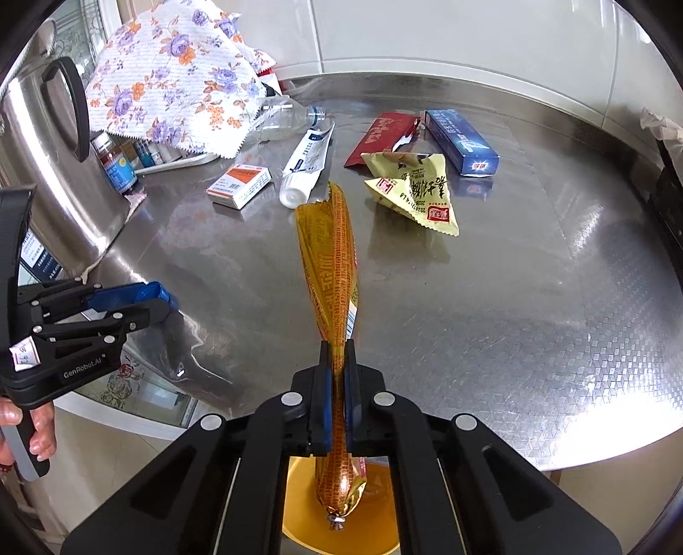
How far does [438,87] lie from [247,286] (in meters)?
0.45

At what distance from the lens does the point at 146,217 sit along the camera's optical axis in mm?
259

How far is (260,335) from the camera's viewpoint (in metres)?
0.15

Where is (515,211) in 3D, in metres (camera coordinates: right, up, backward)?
(0.153, 0.061, -0.189)

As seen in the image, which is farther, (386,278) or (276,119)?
(276,119)

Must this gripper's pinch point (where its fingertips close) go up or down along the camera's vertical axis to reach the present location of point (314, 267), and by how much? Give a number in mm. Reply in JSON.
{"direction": "up", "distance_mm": 43}

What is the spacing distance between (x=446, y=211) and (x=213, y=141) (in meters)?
0.30

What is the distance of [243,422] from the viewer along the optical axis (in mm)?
70

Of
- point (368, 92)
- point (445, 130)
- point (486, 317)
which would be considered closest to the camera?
point (486, 317)

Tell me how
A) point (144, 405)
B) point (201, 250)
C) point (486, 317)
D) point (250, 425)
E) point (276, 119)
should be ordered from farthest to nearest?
point (144, 405) > point (276, 119) > point (201, 250) > point (486, 317) > point (250, 425)

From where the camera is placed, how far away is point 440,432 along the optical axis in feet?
0.22

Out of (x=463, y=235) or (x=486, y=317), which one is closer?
(x=486, y=317)

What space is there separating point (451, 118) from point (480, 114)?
5.88 inches

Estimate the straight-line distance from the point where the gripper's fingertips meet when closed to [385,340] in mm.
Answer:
27

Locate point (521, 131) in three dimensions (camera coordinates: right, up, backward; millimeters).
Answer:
(283, 235, -291)

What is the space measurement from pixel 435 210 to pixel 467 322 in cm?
7.8

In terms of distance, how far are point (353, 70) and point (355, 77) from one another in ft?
0.06

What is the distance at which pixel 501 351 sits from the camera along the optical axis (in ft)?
0.42

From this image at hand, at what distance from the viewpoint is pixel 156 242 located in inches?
8.81

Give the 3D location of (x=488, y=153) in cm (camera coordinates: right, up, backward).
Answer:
(14.0, 12.1, -20.0)

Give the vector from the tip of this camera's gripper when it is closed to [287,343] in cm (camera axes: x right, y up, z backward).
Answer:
(-3.2, 0.0, -1.8)

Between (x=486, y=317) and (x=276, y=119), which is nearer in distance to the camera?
(x=486, y=317)

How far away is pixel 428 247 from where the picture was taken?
175mm

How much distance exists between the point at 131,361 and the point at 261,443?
0.76 m

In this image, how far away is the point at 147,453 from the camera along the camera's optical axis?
2.340 ft

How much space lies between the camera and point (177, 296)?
0.18m

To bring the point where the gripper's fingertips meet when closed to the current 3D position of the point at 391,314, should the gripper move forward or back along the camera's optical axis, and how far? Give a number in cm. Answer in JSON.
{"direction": "forward", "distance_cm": 2.1}
